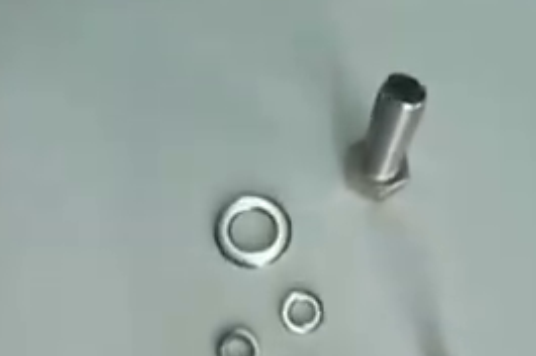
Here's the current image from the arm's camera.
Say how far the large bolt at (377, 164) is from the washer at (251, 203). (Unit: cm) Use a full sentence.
The 3D distance between the large bolt at (377, 164) and the washer at (251, 203) comes to 6.3 cm.
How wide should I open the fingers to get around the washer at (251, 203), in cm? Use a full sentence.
The real-world width of the washer at (251, 203) is close to 3.5 cm.
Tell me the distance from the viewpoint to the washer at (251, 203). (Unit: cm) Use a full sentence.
The washer at (251, 203) lies at roughly 21.1 cm from the camera.
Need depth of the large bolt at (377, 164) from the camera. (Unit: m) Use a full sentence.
The estimated depth of the large bolt at (377, 164) from the camera is 0.190 m.
